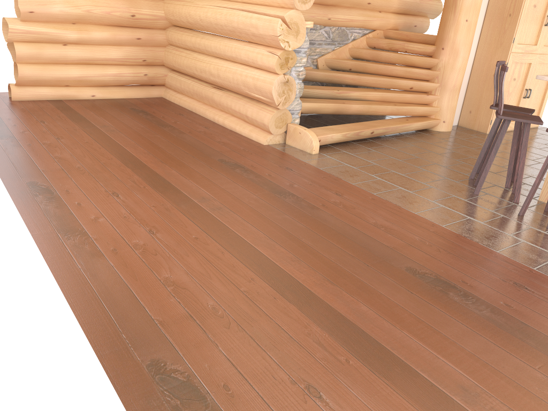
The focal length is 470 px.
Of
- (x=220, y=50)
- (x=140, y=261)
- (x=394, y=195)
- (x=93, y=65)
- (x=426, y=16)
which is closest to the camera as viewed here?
(x=140, y=261)

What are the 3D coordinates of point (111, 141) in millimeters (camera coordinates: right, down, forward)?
(-1902, -749, 5558)

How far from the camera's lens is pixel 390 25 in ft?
27.0

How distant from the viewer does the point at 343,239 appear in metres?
3.75

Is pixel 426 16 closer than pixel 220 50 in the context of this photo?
No

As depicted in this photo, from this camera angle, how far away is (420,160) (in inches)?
240

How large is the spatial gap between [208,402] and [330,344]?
2.48 feet

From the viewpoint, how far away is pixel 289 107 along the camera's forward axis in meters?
6.08

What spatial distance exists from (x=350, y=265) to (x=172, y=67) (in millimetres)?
5708

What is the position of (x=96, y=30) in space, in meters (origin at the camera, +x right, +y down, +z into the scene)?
(-2.71, -2.66, 7.23)

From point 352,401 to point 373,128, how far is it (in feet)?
16.3

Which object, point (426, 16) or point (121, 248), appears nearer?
point (121, 248)

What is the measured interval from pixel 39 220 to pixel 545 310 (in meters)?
3.59

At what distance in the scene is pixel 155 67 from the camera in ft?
26.4

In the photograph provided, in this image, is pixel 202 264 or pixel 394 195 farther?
pixel 394 195

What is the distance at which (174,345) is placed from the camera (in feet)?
7.95

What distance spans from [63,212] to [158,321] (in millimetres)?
1629

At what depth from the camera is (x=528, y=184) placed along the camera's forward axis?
5.57 m

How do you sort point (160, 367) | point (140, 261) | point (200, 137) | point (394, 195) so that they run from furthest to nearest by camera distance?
point (200, 137) > point (394, 195) > point (140, 261) > point (160, 367)

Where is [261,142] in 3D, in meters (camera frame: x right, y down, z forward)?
(-0.15, -0.81, 6.08)

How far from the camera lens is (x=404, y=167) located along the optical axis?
18.8 feet

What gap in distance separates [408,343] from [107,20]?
6.70 m

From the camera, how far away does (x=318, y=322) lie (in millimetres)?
2719
